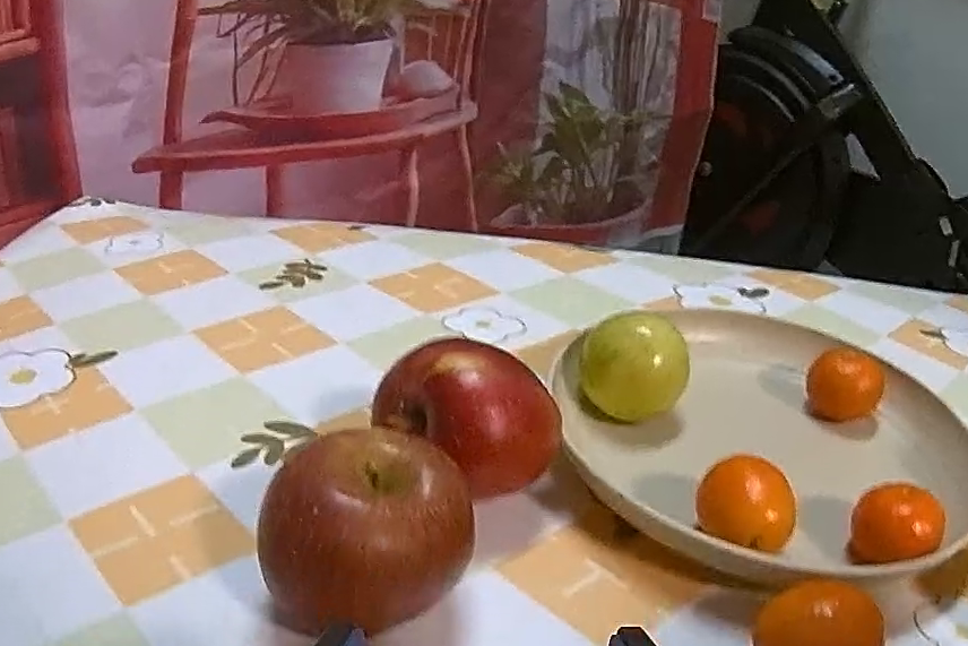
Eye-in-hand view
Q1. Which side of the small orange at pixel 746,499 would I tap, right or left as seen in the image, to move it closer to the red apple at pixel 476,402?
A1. right

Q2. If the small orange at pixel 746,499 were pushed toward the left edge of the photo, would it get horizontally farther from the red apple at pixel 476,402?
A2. no

